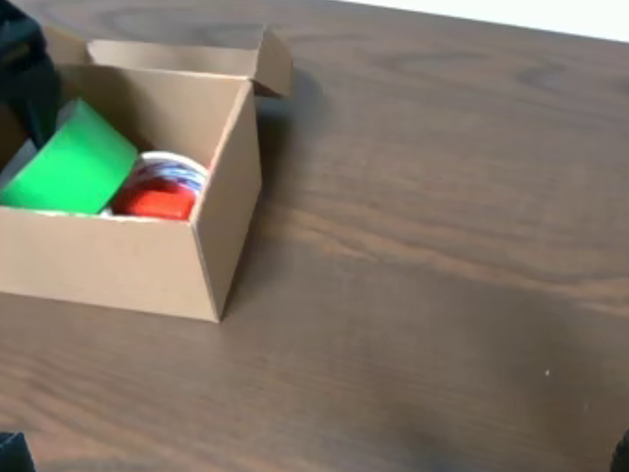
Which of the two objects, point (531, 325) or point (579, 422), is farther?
point (531, 325)

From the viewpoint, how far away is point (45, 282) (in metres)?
0.398

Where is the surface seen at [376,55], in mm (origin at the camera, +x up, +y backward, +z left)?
(180, -607, -61)

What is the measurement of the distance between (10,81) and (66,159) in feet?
0.189

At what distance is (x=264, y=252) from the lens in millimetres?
441

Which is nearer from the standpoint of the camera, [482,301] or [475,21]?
[482,301]

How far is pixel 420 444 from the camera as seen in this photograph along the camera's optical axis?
0.346m

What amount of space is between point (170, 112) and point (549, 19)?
419mm

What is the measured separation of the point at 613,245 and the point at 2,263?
42.5 cm

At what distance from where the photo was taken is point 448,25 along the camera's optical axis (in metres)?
0.642

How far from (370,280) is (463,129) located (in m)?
0.186

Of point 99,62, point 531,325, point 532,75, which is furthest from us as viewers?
point 532,75

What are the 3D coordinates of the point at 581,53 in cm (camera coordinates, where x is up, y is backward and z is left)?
(18.2, -60.5, -26.6)

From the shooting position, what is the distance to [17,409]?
0.364 metres

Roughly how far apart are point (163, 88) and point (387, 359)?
9.45 inches

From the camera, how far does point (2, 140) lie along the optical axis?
0.433 metres

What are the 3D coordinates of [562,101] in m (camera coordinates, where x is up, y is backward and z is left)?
(0.122, -0.553, -0.226)

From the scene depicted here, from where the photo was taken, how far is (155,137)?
0.462m

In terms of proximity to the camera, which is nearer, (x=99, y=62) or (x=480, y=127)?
(x=99, y=62)

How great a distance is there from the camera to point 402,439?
34.8cm

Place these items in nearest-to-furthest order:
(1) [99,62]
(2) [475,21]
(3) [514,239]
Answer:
(3) [514,239]
(1) [99,62]
(2) [475,21]

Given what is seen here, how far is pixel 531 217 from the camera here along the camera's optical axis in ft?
1.514

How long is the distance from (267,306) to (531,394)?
17.7 cm
